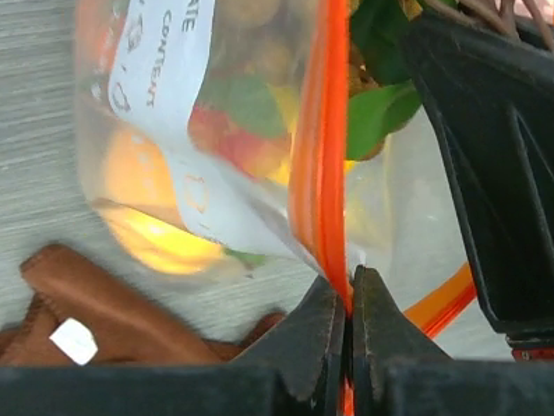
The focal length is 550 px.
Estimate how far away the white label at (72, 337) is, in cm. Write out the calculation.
Actual size: about 2.6 cm
Endpoints: (60, 325), (92, 357)
Size in the image = sqrt((92 - 60)^2 + (357 - 325)^2) = 45 px
Distance = focal length * actual size / size in the image = 550 * 2.6 / 45 = 31.8 cm
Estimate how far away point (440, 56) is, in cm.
13.1
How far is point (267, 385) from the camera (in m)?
0.037
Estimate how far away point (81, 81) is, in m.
0.305
